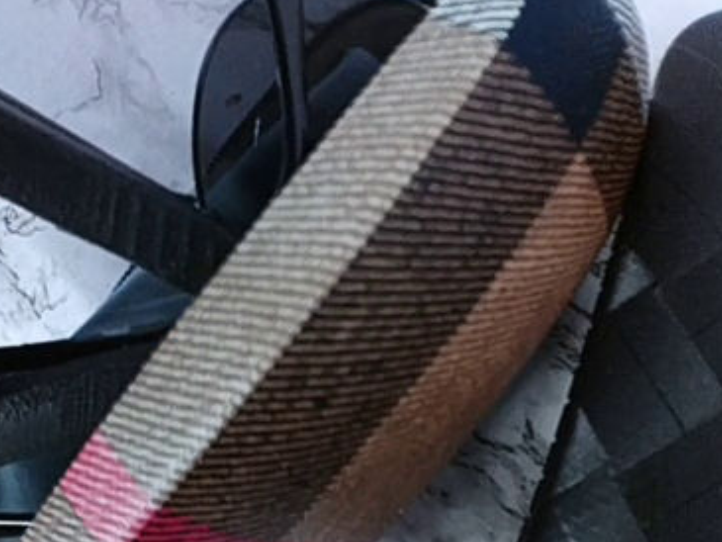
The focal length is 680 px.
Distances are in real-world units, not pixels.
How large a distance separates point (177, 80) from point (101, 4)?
0.056 meters

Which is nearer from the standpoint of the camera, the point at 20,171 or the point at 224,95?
the point at 20,171

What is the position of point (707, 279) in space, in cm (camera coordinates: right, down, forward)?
(5.1, 0.0, 9.1)

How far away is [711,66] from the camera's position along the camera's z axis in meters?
0.101

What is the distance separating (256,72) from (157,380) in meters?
0.128

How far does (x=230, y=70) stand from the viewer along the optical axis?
0.178 metres

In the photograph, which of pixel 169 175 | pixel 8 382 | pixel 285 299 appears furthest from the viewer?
pixel 169 175

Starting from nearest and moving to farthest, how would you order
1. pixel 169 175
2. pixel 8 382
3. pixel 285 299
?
pixel 285 299 → pixel 8 382 → pixel 169 175

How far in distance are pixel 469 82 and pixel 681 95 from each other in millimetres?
56

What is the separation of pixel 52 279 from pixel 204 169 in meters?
0.057

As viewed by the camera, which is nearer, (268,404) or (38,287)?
(268,404)

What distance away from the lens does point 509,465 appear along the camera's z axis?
0.127 metres

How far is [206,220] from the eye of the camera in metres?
0.088

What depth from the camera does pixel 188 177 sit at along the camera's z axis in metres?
0.174

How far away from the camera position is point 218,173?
0.169m

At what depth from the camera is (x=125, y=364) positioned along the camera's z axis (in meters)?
0.089

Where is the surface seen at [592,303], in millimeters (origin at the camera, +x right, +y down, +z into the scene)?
(46, 6, 130)

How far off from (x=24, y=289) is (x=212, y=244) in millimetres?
125

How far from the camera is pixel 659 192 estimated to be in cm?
9.8

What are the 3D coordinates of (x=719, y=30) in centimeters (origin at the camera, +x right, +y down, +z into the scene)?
(6.3, -4.3, 10.4)

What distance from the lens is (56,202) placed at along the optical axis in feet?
0.253

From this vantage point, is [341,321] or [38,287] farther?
[38,287]
